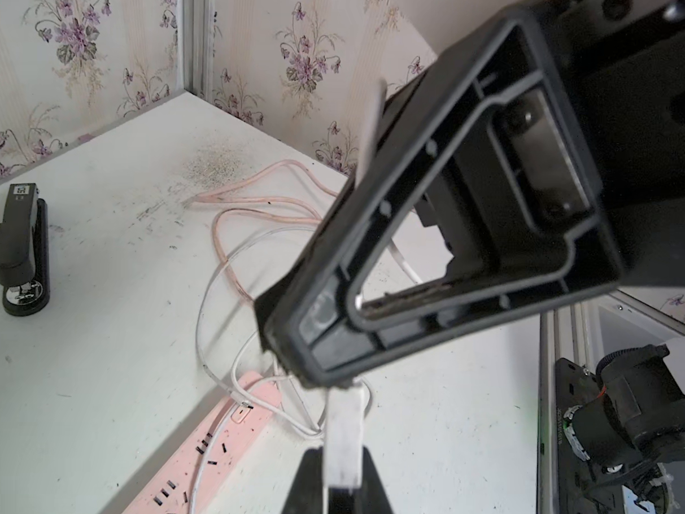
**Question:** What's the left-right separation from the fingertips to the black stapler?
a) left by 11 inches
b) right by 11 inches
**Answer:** a)

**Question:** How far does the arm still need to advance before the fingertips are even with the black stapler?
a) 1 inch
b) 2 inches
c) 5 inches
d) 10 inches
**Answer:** d)

